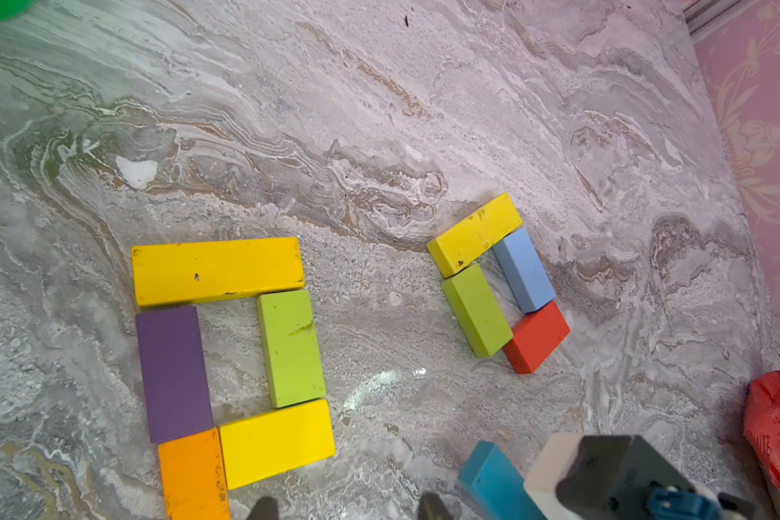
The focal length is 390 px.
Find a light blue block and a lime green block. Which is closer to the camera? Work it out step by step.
Light blue block: at (520, 262), depth ≈ 31.2 cm
Lime green block: at (294, 367), depth ≈ 22.0 cm
Compare the depths: 22.0 < 31.2
Closer: lime green block
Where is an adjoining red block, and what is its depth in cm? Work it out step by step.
Pixel: (543, 329)
Edges: (520, 321), (551, 352)
Size in the image = √((551 − 520)² + (352 − 321)²) = 44 px
True size ≈ 3.6 cm
Distance from the camera = focal length × true size ÷ size in the image = 390 × 3.6 ÷ 44 = 31.9 cm
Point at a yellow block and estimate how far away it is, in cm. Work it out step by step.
Pixel: (199, 272)
Edges: (133, 277), (301, 261)
Size in the image = √((301 − 133)² + (277 − 261)²) = 169 px
True size ≈ 8.9 cm
Distance from the camera = focal length × true size ÷ size in the image = 390 × 8.9 ÷ 169 = 20.5 cm
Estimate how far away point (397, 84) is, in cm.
31.7
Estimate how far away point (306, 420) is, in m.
0.217
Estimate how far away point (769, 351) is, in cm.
47.4
